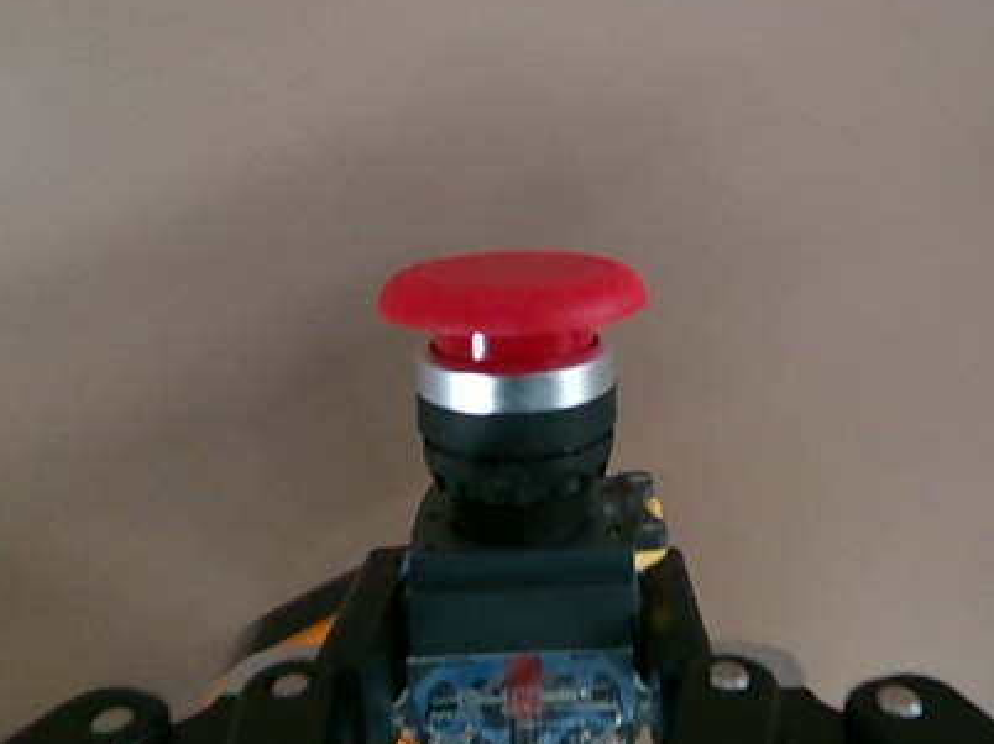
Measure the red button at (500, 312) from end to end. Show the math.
Real span ~ 3.6 cm
Opposite edges: (384, 318), (644, 305)
Apparent span = sqrt((644 - 384)**2 + (318 - 305)**2) = 260 px
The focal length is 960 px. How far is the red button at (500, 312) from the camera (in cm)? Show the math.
Depth = focal length * real span / apparent span = 960 * 3.6 / 260 = 13.3 cm
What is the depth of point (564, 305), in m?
0.13
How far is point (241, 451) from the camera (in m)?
0.39
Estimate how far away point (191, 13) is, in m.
0.34
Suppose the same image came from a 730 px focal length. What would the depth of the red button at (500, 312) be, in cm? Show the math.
Depth = focal length * real span / apparent span = 730 * 3.6 / 260 = 10.1 cm
